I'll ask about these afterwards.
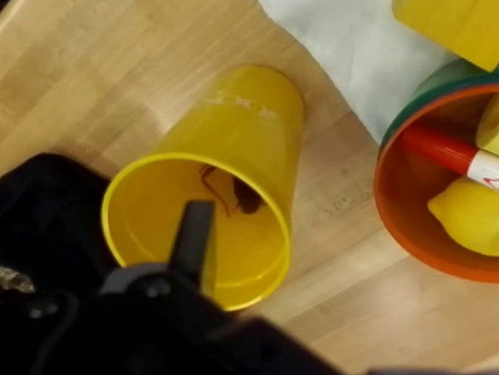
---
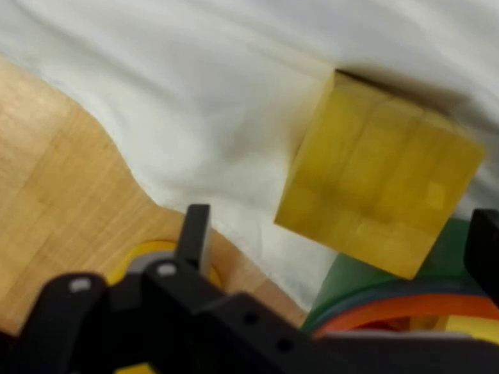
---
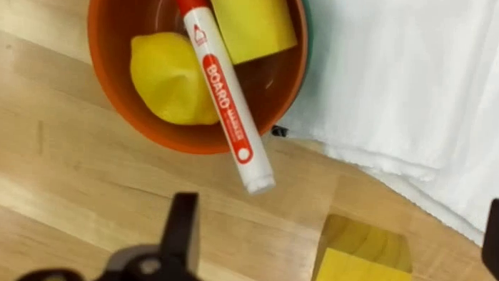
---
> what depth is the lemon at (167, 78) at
approximately 280 millimetres
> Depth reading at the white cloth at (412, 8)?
approximately 298 millimetres
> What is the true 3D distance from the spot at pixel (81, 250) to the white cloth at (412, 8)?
approximately 289 millimetres
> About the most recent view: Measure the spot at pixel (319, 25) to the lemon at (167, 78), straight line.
approximately 96 millimetres
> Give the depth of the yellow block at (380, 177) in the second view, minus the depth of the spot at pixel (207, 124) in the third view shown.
-155 millimetres
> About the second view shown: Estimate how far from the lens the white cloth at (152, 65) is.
approximately 192 millimetres
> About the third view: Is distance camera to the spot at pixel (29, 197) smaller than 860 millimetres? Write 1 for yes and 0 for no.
1
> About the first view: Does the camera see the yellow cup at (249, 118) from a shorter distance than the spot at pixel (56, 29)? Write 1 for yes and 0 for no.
1
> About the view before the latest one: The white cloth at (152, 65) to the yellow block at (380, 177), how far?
approximately 104 millimetres
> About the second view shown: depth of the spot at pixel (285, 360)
approximately 80 millimetres
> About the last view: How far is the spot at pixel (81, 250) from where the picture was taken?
approximately 397 millimetres
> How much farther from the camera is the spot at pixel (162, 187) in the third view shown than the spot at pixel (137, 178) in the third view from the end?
84 millimetres
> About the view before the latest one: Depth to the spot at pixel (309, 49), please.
approximately 177 millimetres
